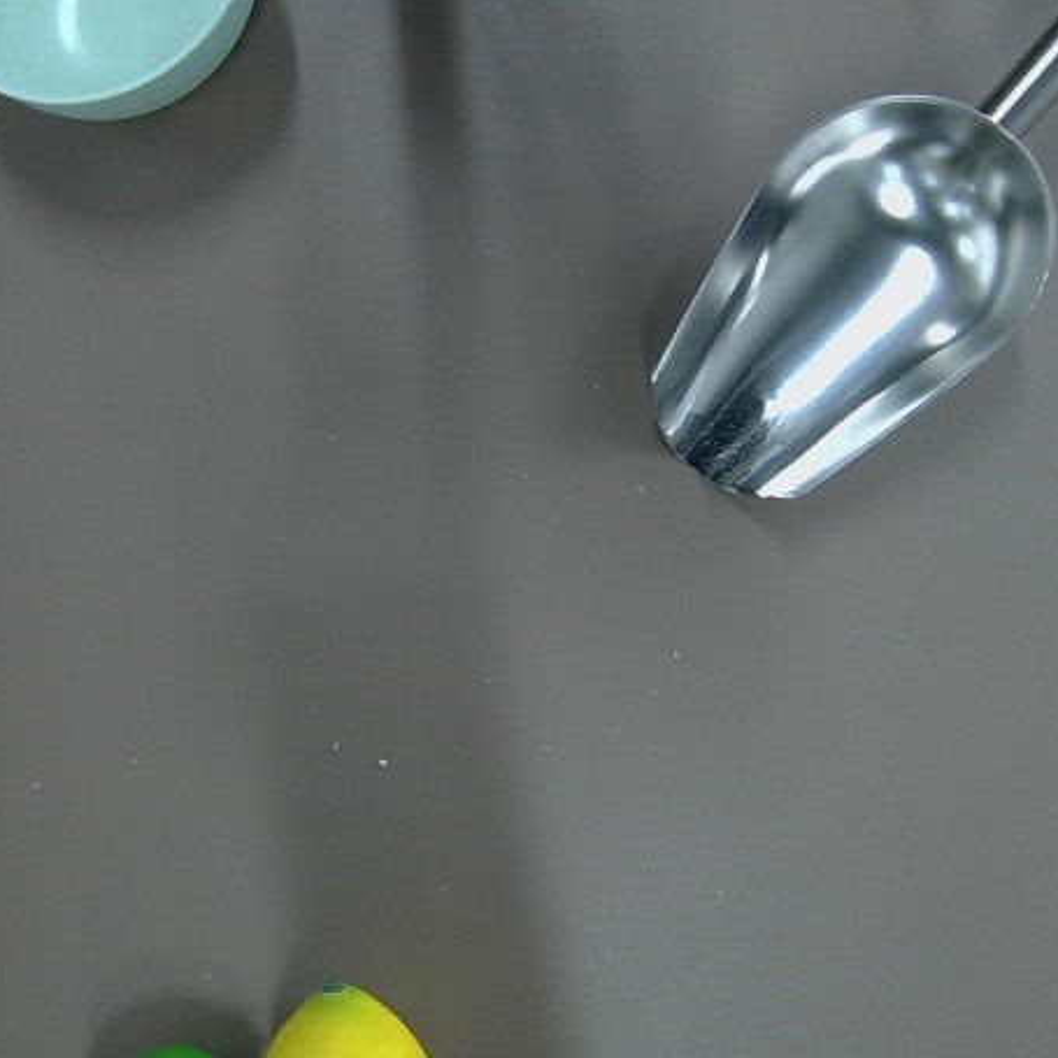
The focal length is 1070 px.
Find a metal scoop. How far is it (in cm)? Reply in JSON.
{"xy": [891, 249], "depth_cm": 37.9}
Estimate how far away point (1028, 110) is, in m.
0.36
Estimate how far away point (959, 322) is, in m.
0.37
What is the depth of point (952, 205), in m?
0.37
